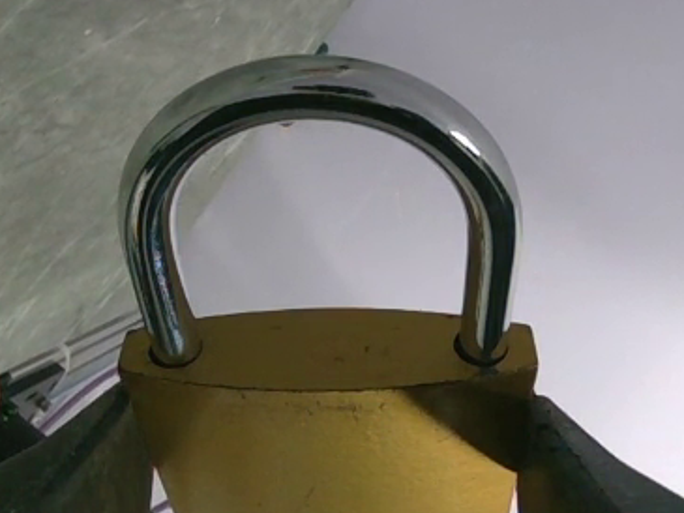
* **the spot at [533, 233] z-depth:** 776 millimetres.
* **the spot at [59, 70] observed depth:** 358 millimetres.
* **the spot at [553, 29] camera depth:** 749 millimetres.
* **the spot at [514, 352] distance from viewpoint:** 129 millimetres.
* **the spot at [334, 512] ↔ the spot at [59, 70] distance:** 284 millimetres.
